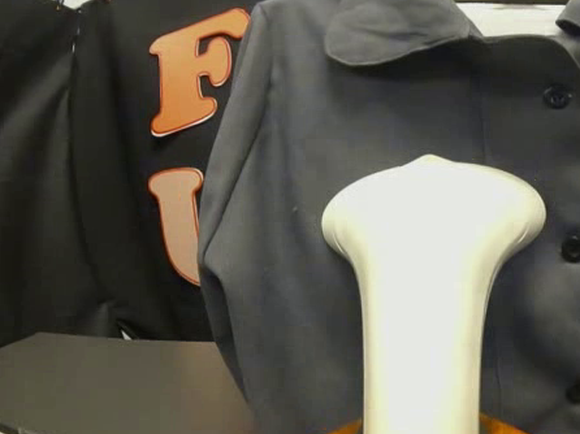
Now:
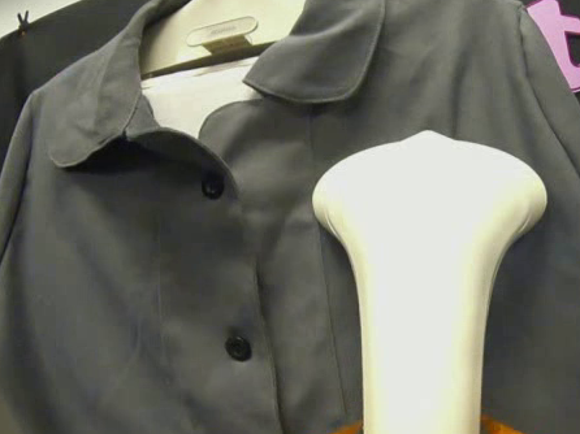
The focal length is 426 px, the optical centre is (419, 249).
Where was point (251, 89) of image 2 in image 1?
[562, 28]
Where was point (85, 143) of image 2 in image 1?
[389, 44]
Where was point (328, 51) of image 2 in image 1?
out of view
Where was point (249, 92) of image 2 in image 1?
[556, 31]
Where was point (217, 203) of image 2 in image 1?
[563, 112]
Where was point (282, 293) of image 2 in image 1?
out of view
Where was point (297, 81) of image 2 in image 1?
out of view
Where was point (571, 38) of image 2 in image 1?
out of view
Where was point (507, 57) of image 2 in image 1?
out of view
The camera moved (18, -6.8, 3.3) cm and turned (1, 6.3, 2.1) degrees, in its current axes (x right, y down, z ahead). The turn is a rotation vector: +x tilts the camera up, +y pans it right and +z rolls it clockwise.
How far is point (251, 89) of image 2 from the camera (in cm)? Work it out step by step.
Match in image 1: (562, 28)
Lens distortion: too large to triangulate
Estimated depth: about 24.6 cm
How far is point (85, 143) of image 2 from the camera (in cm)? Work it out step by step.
Match in image 1: (389, 44)
Lens distortion: too large to triangulate
Estimated depth: about 21.6 cm
